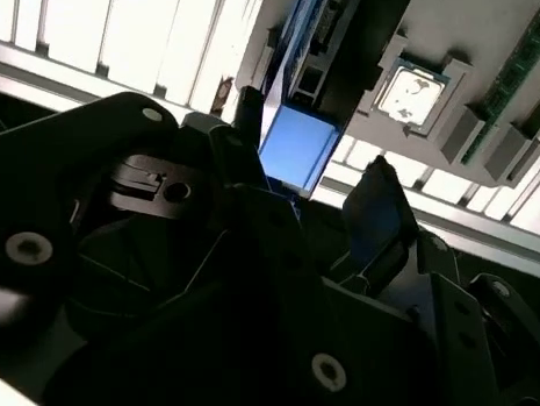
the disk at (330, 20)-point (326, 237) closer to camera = The disk at (330, 20).
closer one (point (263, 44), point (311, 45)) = Point (311, 45).
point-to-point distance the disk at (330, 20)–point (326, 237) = 130.3 cm.
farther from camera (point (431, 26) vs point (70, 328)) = Point (431, 26).
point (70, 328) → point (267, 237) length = 3.5 cm.
